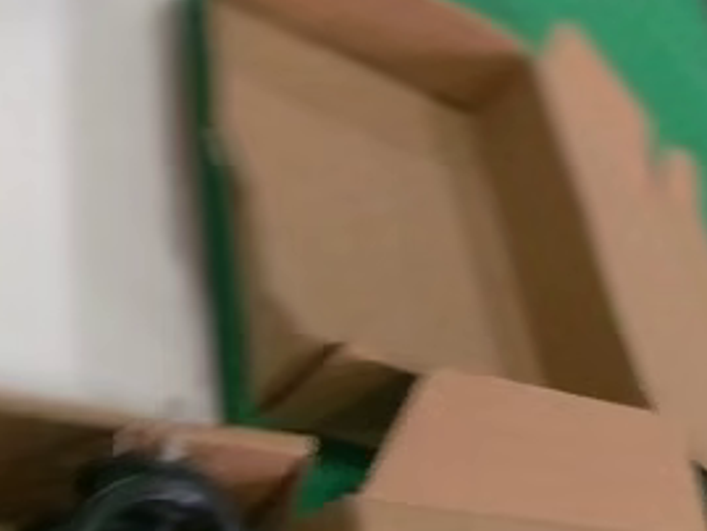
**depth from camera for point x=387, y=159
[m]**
Seen from the camera, point x=387, y=159 lies at a depth of 0.530 metres.

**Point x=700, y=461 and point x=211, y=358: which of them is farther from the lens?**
Measured from the camera, the farther of point x=700, y=461 and point x=211, y=358 is point x=700, y=461.

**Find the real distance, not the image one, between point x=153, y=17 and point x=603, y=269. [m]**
From point x=153, y=17 to point x=603, y=269 it is 0.246 metres.

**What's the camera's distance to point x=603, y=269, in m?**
The distance between the lens and point x=603, y=269 is 0.502 metres.

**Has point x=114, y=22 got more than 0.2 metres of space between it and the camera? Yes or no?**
yes

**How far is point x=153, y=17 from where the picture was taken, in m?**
The camera is separated from point x=153, y=17 by 0.487 metres.

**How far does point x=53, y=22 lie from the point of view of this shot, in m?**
From the lens, point x=53, y=22 is about 0.443 metres away.

